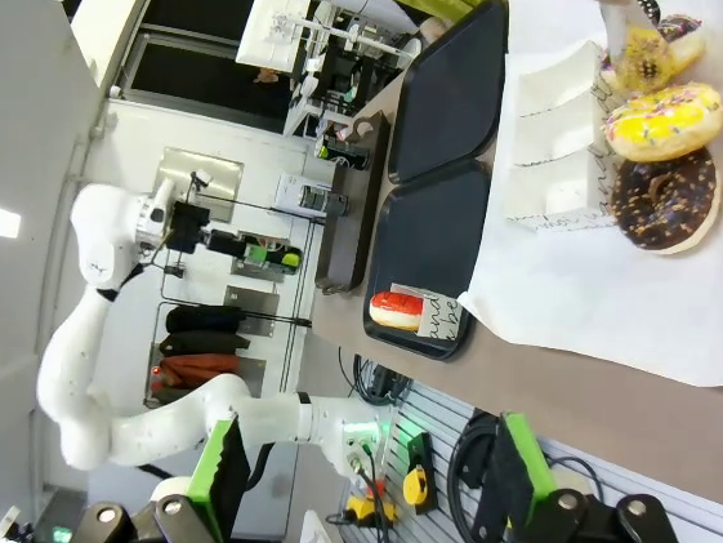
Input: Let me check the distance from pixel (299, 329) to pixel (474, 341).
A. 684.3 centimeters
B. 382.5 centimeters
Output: B. 382.5 centimeters
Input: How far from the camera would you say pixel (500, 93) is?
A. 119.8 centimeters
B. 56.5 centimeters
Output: B. 56.5 centimeters
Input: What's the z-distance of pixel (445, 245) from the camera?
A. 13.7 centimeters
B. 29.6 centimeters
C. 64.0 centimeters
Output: C. 64.0 centimeters
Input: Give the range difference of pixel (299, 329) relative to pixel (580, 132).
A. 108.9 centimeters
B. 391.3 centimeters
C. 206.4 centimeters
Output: B. 391.3 centimeters
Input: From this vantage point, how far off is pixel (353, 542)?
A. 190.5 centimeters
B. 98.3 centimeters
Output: B. 98.3 centimeters
